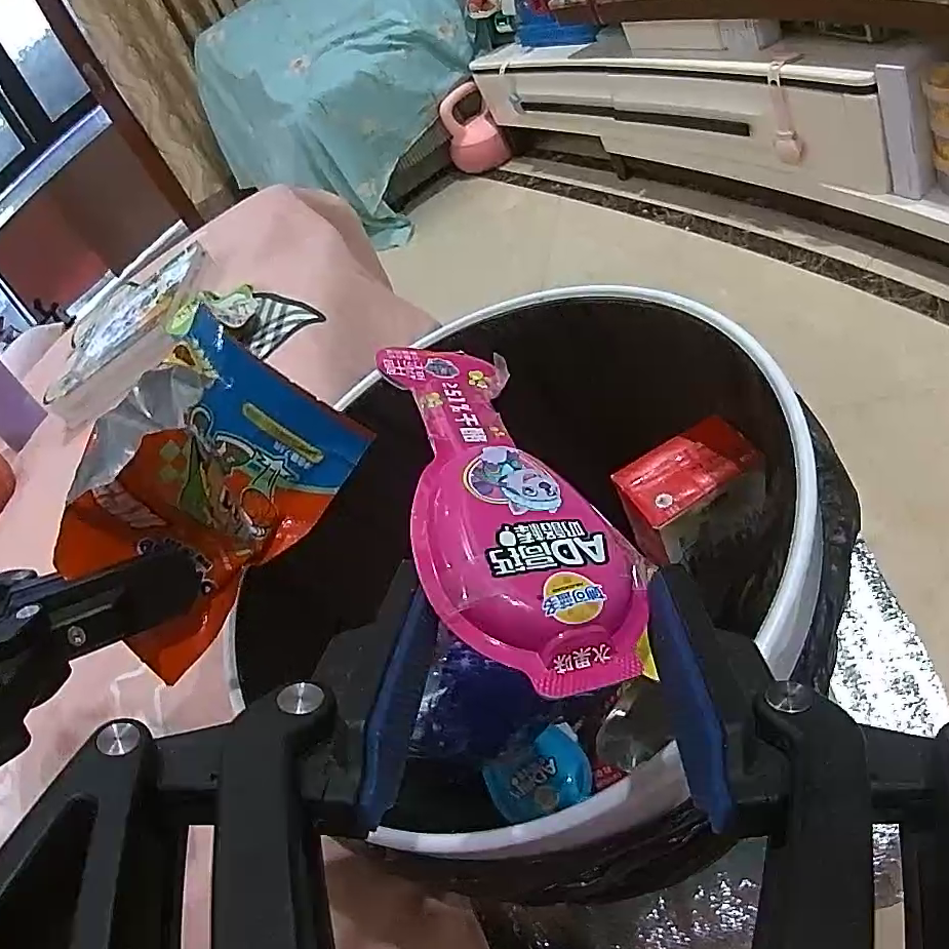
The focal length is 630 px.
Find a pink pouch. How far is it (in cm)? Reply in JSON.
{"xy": [521, 569], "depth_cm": 10.9}
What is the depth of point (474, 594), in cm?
10.4
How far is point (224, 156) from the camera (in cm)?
207.0
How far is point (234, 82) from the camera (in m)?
1.68
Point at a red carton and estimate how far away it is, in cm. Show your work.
Location: (692, 490)
Endpoints: (667, 440), (719, 539)
Span in the image = √((719 - 667)² + (539 - 440)²) = 112 px
Physical span ≈ 4.0 cm
Distance = focal length × physical span / span in the image = 630 × 4.0 / 112 = 22.5 cm
